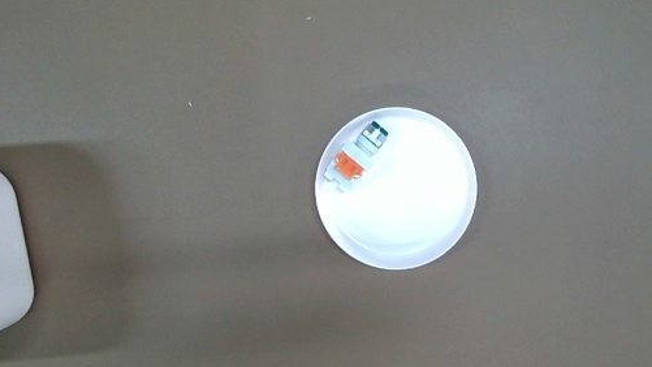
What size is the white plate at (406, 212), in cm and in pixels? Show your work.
Physical size ≈ 18.4 cm
Opposite edges: (339, 245), (453, 131)
Size in the image = √((453 - 339)² + (245 - 131)²) = 161 px
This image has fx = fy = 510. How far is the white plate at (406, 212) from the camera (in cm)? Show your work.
Distance from the camera = focal length × physical size / size in the image = 510 × 18.4 / 161 = 58.3 cm
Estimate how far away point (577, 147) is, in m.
0.58
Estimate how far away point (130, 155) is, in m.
0.59
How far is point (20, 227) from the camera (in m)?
0.58
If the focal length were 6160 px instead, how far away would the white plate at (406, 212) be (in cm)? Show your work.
Distance from the camera = focal length × physical size / size in the image = 6160 × 18.4 / 161 = 704.0 cm
